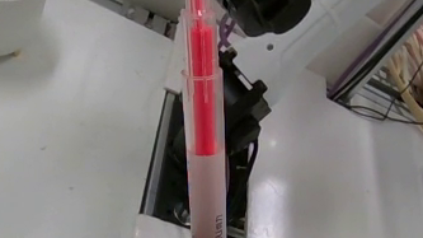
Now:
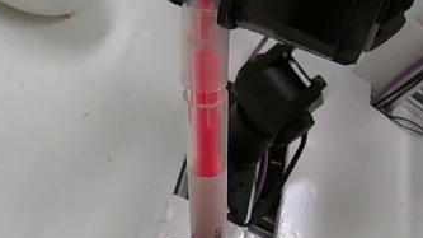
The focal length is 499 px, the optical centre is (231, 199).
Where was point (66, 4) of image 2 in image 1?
[11, 43]
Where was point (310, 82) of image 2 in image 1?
[252, 86]
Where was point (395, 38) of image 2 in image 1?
[342, 31]
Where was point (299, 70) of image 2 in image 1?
[241, 76]
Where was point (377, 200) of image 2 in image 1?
[344, 190]
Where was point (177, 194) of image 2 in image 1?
[143, 213]
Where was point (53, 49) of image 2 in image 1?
[4, 88]
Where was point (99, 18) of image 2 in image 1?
[46, 51]
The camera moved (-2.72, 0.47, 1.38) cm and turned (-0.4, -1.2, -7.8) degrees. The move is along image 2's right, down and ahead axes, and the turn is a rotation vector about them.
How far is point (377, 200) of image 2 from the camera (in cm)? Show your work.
In image 1: (344, 190)
Lens distortion: small
Without the rotation = (344, 190) rotated by (0.4, 1.2, 7.8) degrees = (355, 203)
Parallax in x = 355 - 377 = -22 px
Pixels from centre = 355 - 231 = 124 px
Depth = (focal length * move right - pixels from centre * move ahead) / parallax = (499 * (-2.72) - 124 * 1.38) / (-22) = (-1357.28 - 171.12) / (-22) = -1528.4 / (-22) = 69.5 cm
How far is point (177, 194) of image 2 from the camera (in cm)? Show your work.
In image 1: (143, 213)
Lens distortion: small
Without the rotation = (143, 213) rotated by (0.4, 1.2, 7.8) degrees = (153, 198)
Parallax in x = 153 - 177 = -24 px
Pixels from centre = 153 - 231 = -78 px
Depth = (focal length * move right - pixels from centre * move ahead) / parallax = (499 * (-2.72) - (-78) * 1.38) / (-24) = (-1357.28 - (-107.64)) / (-24) = -1249.64 / (-24) = 52.1 cm
